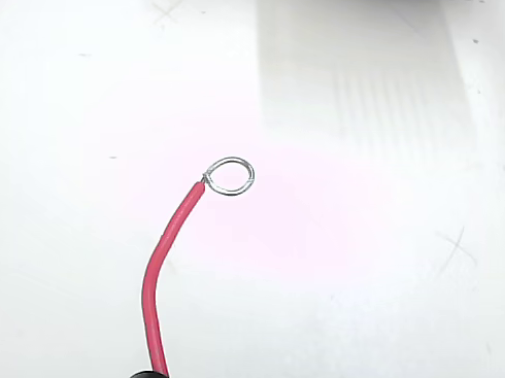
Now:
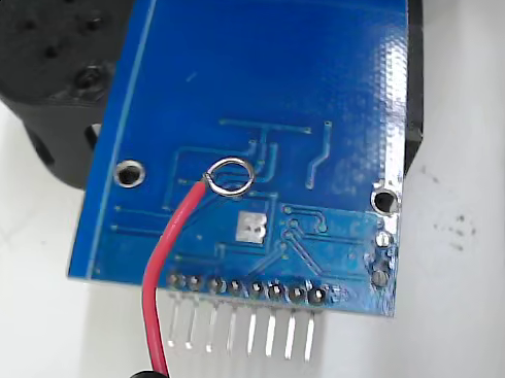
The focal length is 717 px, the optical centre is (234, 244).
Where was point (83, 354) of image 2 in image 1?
[264, 83]
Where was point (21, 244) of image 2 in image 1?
[186, 16]
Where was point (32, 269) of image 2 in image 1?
[201, 30]
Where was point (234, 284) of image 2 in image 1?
out of view
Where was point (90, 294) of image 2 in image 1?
[260, 42]
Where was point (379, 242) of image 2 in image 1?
out of view
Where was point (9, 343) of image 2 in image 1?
[187, 83]
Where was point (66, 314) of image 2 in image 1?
[241, 57]
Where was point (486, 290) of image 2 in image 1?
out of view
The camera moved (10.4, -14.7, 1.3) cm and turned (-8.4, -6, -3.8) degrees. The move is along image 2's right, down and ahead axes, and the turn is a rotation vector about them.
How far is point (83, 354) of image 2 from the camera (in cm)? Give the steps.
In image 1: (264, 83)
Lens distortion: small
Without the rotation = (264, 83) rotated by (8.4, 6, 3.8) degrees = (358, -29)
Shift in y = -29 - 354 = -383 px
Pixels from centre = -29 - 244 = -273 px
Depth = (focal length * move down - pixels from centre * move ahead) / shift = (717 * (-14.7) - (-273) * 1.3) / (-383) = (-10539.9 - (-354.9)) / (-383) = -10185 / (-383) = 26.6 cm
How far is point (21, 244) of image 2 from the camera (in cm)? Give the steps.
In image 1: (186, 16)
Lens distortion: too large to triangulate
Depth: about 27.5 cm
